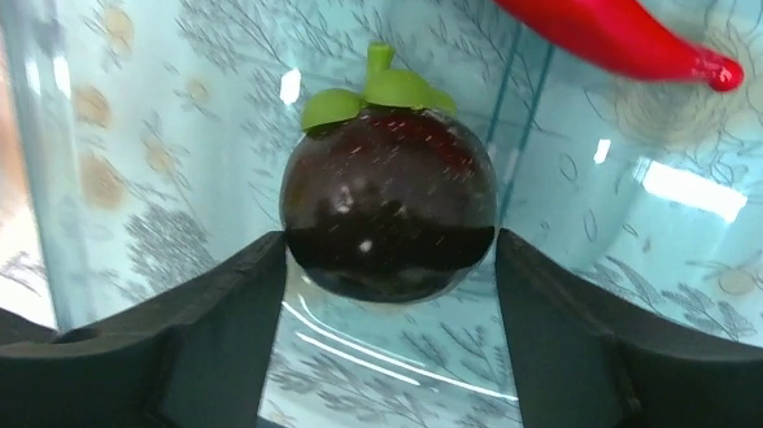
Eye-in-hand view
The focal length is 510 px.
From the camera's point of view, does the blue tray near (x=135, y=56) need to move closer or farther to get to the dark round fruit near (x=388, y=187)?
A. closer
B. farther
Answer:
A.
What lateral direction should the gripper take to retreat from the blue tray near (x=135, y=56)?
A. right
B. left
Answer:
A.
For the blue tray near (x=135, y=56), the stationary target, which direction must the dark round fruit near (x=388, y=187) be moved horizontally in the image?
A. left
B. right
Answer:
A.
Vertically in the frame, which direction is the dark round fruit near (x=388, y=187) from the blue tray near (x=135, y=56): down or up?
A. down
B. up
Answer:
A.
